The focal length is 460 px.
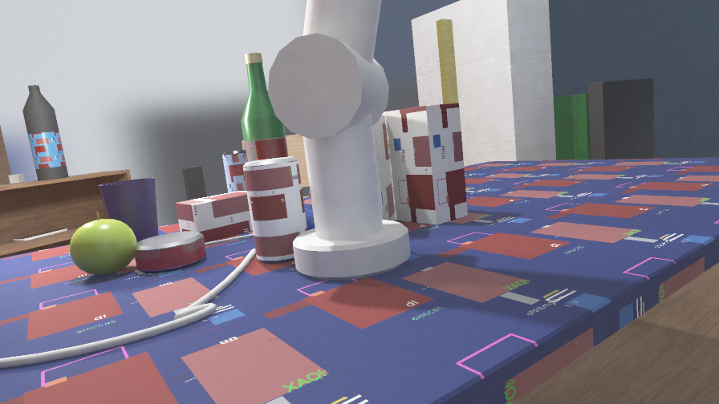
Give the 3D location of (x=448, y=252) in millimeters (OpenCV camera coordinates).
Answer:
(99, 56, 505)

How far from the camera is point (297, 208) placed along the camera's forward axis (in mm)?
543

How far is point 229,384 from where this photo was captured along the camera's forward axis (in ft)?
0.914

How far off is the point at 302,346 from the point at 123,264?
36.8 cm

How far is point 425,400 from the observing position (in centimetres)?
24.0

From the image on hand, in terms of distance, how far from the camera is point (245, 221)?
758 mm

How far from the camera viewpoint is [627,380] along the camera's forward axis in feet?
4.471

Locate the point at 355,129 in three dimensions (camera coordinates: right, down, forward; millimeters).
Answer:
(-4, -73, 459)

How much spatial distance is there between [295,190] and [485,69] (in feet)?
5.550

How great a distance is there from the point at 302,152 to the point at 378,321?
254.3cm

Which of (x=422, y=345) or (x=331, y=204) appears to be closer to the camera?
(x=422, y=345)

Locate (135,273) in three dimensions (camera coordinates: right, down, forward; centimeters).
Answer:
(-28.1, 9.0, 57.1)

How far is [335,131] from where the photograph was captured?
0.436 m

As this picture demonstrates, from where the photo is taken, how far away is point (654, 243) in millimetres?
456

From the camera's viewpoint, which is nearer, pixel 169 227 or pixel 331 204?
pixel 331 204

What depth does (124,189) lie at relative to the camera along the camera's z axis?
0.656 metres

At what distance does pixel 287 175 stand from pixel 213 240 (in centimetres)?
25.8

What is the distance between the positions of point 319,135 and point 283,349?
0.208m

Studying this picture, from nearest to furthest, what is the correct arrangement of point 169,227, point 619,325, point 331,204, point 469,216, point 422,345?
point 422,345 < point 619,325 < point 331,204 < point 469,216 < point 169,227

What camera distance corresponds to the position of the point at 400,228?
496 millimetres

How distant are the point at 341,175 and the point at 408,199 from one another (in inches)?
9.60

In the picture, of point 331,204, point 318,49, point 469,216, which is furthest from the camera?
point 469,216

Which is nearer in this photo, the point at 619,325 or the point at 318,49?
the point at 619,325
